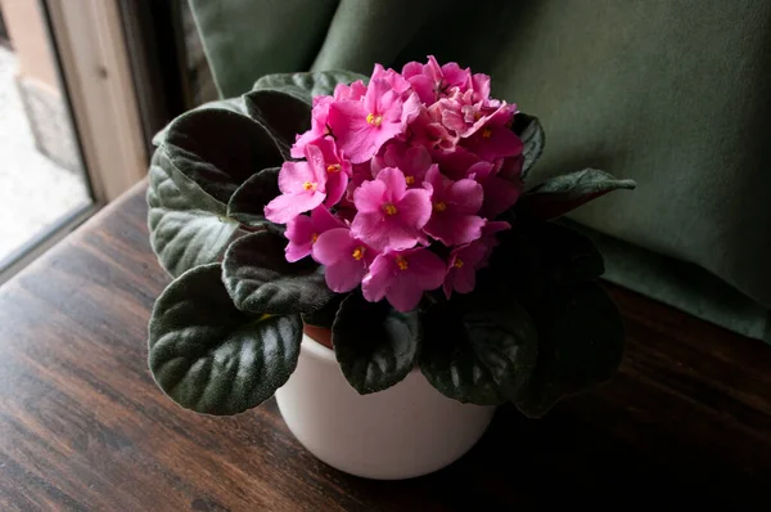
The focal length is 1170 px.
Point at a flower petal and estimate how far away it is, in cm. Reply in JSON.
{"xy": [292, 206], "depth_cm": 58.2}
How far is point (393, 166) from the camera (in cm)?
57.4
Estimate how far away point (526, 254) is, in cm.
63.7
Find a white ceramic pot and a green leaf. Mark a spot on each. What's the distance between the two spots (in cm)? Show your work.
White ceramic pot: pixel (374, 421), depth: about 66.3 cm
Green leaf: pixel (217, 346), depth: about 60.3 cm
Offset across the image: about 9.3 cm
Depth offset = 66.3 - 60.3 = 6.0 cm
Straight-line distance = sqrt(offset across the image^2 + depth offset^2) = sqrt(9.3^2 + 6.0^2) = 11.1 cm
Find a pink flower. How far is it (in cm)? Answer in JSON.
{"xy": [370, 120], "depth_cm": 58.2}
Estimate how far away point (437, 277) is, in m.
0.576
